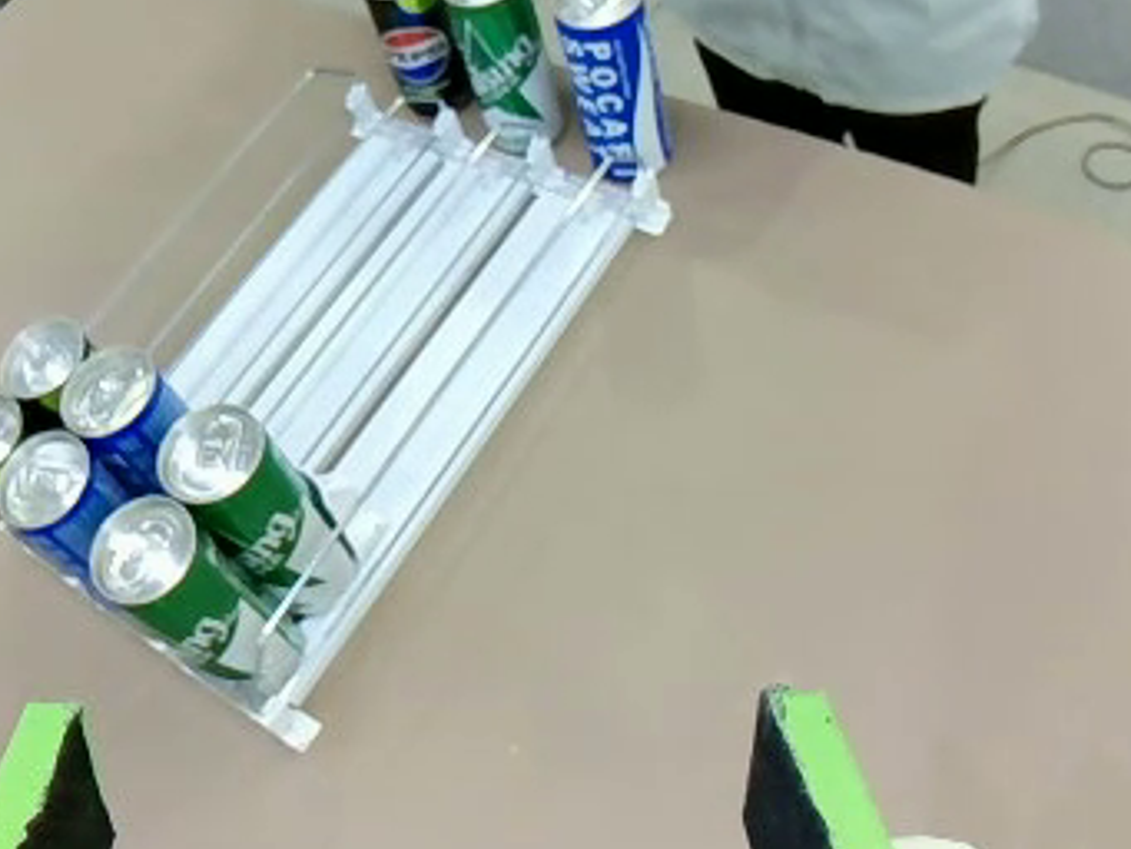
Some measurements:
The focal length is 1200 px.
Q1. Which vertical edge of the frame is not the closest one to the rack near (366, 286), left or right?
A. right
B. left
A1. A

Q2. Sorting the image centre and the green can near (220, 462) by x ascending, which comes first, the object or the centre?
A. the object
B. the centre
A2. A

